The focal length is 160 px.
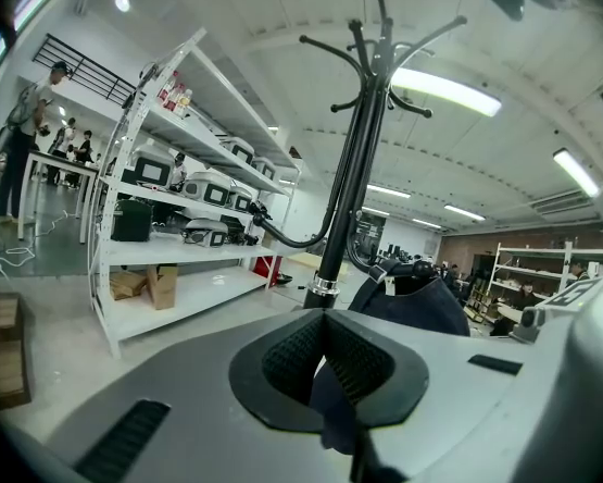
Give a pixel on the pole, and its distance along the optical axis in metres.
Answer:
(349, 206), 0.227 metres

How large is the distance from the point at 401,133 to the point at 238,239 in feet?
9.257

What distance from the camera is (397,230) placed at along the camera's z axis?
4567mm

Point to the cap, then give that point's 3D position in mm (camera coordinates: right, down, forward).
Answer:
(419,301), at (116, 62, 135)

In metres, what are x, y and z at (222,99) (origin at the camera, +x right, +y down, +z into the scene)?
(-0.635, -1.060, 0.947)

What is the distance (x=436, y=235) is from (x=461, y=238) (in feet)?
3.020

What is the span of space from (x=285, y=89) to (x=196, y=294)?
9.191 feet

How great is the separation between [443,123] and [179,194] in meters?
3.028

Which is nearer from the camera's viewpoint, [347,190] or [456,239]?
[347,190]

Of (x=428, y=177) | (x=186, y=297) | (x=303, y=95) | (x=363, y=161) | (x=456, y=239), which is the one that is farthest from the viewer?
(x=456, y=239)

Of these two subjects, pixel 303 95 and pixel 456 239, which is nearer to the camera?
pixel 303 95

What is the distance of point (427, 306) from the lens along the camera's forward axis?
13.1 cm

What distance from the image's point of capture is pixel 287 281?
273.1 cm

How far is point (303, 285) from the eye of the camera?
117.05 inches

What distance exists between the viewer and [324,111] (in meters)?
2.111

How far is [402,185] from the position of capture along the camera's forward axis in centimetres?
368.4

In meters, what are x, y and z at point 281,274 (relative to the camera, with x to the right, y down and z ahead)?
(-0.334, 0.563, 2.774)

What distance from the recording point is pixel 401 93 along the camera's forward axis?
1.224 metres

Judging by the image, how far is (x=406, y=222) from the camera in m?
4.515
